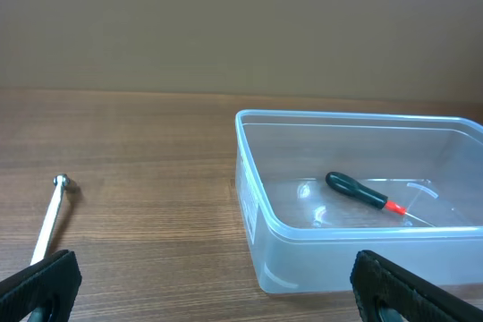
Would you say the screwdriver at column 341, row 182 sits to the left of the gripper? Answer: No
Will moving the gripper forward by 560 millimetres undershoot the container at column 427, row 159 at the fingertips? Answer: No
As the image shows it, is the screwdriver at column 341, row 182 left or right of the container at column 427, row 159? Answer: Left
